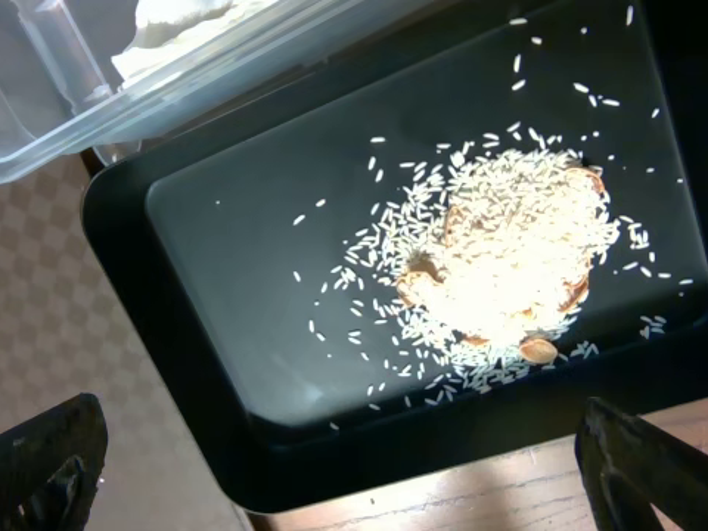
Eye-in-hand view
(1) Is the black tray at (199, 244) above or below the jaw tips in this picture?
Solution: Above
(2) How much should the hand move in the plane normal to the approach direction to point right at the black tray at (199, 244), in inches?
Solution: 2.8 in left, 1.0 in down
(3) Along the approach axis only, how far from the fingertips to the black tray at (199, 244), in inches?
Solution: 6.3 in
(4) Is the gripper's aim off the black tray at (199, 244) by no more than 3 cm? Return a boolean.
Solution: False
